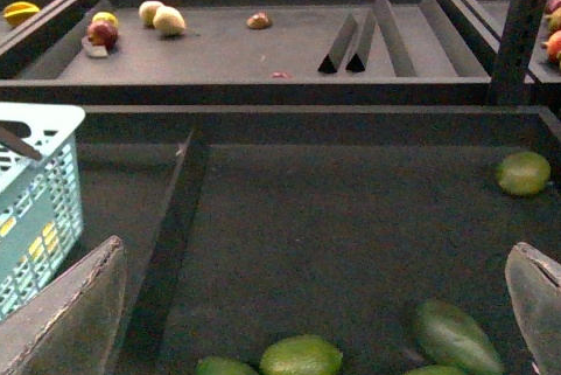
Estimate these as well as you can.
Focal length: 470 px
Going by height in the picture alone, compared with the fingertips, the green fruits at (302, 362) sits lower.
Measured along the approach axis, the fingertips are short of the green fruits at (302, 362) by 22 cm.
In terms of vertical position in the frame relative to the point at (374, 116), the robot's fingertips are further down.
